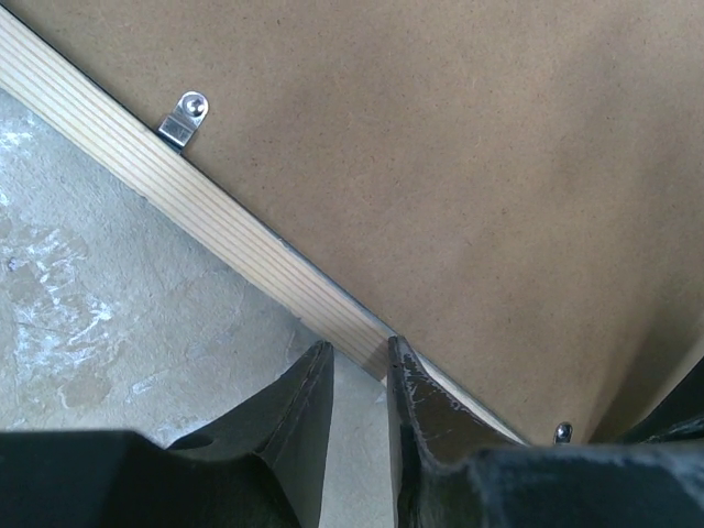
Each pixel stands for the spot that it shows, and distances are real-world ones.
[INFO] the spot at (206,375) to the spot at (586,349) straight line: 5.6 inches
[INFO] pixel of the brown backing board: (517,165)
